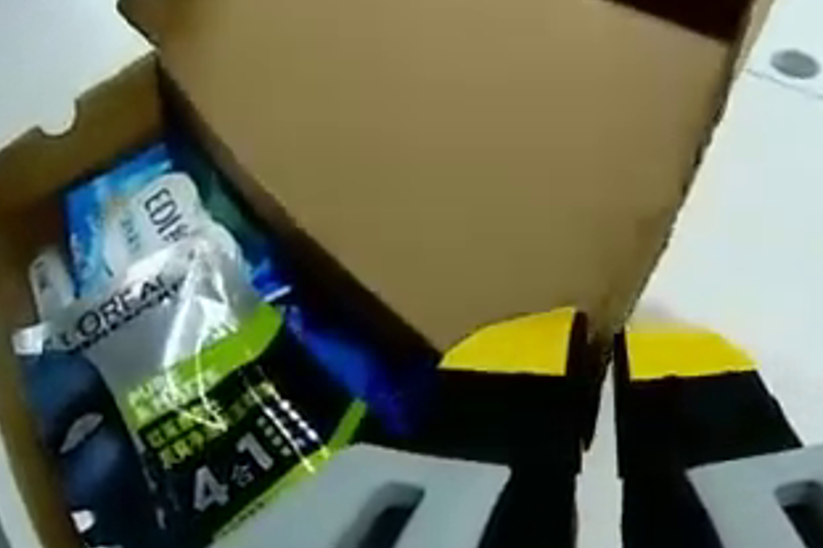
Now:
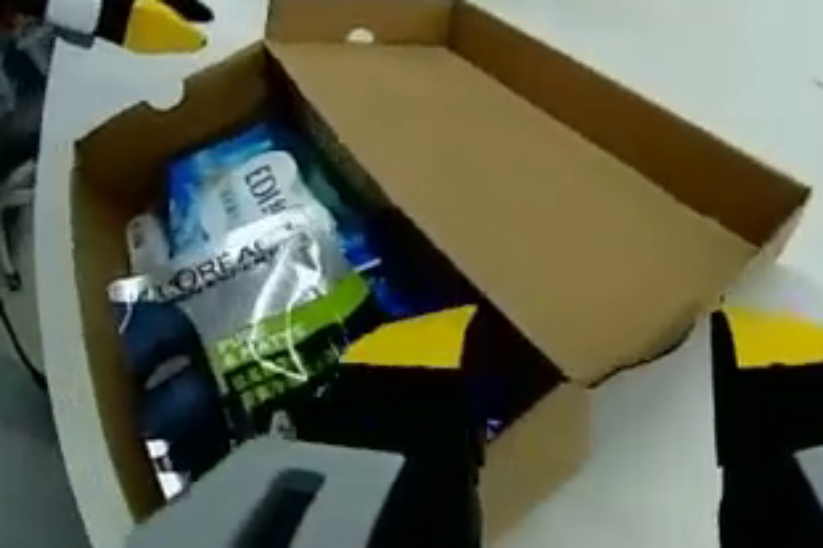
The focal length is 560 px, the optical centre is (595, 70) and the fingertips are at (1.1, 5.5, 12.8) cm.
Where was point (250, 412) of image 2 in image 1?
[171, 471]
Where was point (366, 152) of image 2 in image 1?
[263, 167]
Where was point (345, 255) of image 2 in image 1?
[253, 284]
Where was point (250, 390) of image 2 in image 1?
[168, 446]
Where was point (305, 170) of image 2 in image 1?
[205, 191]
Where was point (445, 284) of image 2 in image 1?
[358, 308]
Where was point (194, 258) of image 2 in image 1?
[97, 297]
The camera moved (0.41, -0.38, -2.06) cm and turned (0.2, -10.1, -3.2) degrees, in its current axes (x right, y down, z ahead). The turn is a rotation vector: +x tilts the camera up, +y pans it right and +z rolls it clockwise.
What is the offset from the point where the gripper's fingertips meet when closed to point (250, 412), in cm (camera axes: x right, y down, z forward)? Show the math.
Same point in image 1: (171, 471)
Lens distortion: too large to triangulate
Depth ≈ 14.0 cm
Right of the camera ≈ -12.1 cm
Down from the camera ≈ 12.0 cm
Offset = (right, down, depth) − fingertips = (-12.1, 12.0, 14.0) − (1.1, 5.5, 12.8) = (-13.2, 6.5, 1.2) cm
Between the fingers? no
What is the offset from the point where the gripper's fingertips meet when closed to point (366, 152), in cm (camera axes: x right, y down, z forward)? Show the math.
Same point in image 1: (263, 167)
Lens distortion: too large to triangulate
Depth ≈ 23.1 cm
Right of the camera ≈ -10.1 cm
Down from the camera ≈ 3.6 cm
Offset = (right, down, depth) − fingertips = (-10.1, 3.6, 23.1) − (1.1, 5.5, 12.8) = (-11.2, -1.9, 10.3) cm
Between the fingers? no
